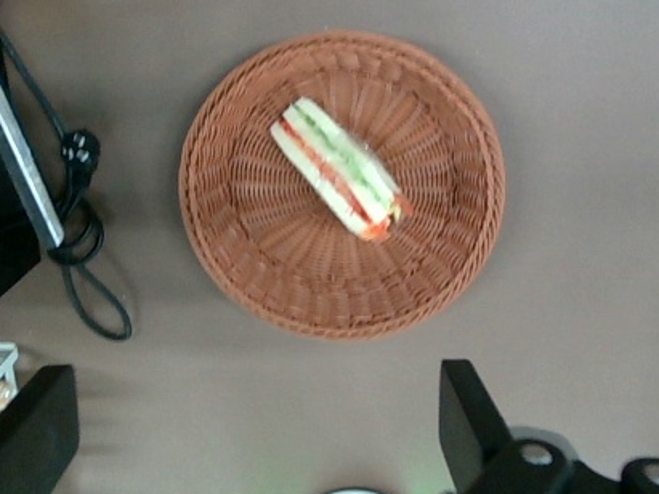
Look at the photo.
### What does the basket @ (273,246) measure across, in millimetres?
I'd say 291 mm.

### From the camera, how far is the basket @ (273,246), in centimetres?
About 62.1 cm.

